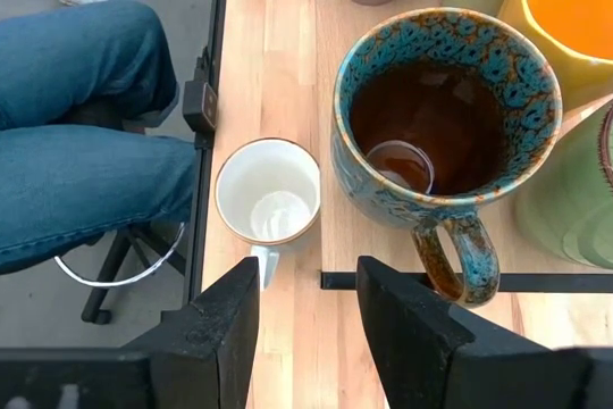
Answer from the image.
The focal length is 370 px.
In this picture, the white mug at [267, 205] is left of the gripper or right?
left
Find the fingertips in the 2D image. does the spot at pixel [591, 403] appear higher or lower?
lower
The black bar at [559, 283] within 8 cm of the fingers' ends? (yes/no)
no
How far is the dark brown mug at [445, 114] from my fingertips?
6.5 in
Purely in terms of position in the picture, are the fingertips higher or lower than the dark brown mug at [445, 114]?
lower
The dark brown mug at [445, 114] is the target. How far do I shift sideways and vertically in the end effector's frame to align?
right by 3.6 in, up by 1.2 in
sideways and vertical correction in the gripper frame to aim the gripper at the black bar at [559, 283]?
right by 6.3 in, down by 2.6 in
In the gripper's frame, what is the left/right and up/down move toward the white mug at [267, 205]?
left by 0.8 in, down by 2.1 in
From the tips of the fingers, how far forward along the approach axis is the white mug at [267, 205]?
7.8 in
